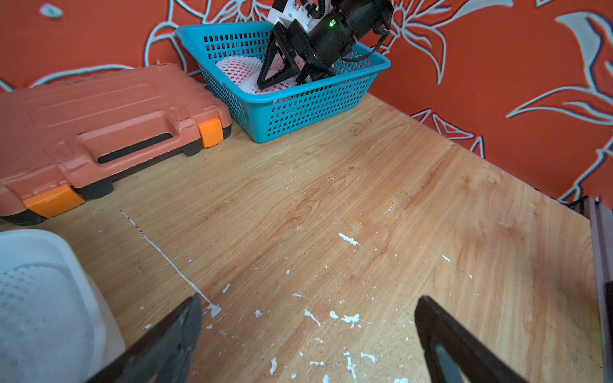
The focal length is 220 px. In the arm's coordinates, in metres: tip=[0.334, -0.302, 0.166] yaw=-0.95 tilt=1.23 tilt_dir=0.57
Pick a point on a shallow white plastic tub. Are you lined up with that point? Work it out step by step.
Shallow white plastic tub: at (60, 335)
Going straight down, the gripper lands at: (287, 357)
Gap right in the picture ≈ -0.150 m
Gap up in the picture ≈ 0.000 m
Picture right, in the arm's axes = (cos(yaw), sin(yaw)) = (cos(-0.95), sin(-0.95)) = (0.582, -0.813)
Picture up, in the arm's axes = (-sin(yaw), cos(yaw)) = (0.813, 0.582)
Move = gap right * picture right + gap up * picture up = -0.150 * (0.582, -0.813) + 0.000 * (0.813, 0.582) = (-0.087, 0.122) m
Target = tip + move = (0.334, -0.302) + (-0.087, 0.122) = (0.247, -0.180) m
Length of the move = sqrt((-0.087)^2 + 0.122^2) = 0.150 m
Lined up (within 0.02 m)? 0.150 >= 0.02, so no
